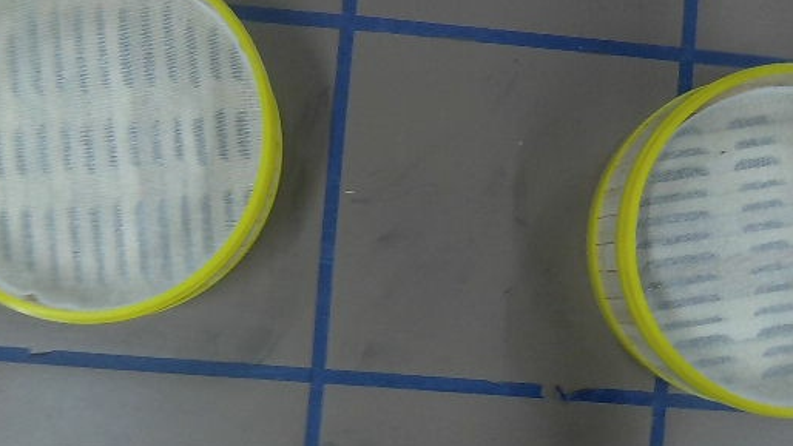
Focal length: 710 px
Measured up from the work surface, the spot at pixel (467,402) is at 0.0 cm.
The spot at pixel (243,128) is 3.0 cm above the work surface.
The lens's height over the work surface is 48.3 cm.
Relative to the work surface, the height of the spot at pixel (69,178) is 2.3 cm.
